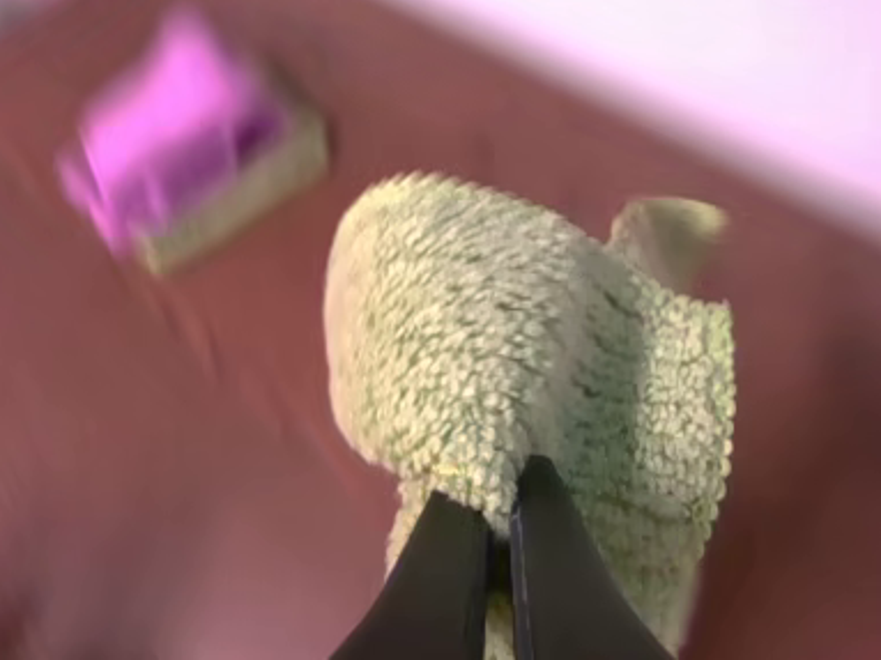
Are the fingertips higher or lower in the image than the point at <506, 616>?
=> higher
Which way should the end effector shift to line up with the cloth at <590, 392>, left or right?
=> right
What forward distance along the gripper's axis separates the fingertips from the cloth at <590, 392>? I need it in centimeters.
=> 2.6
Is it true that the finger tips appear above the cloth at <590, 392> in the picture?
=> no
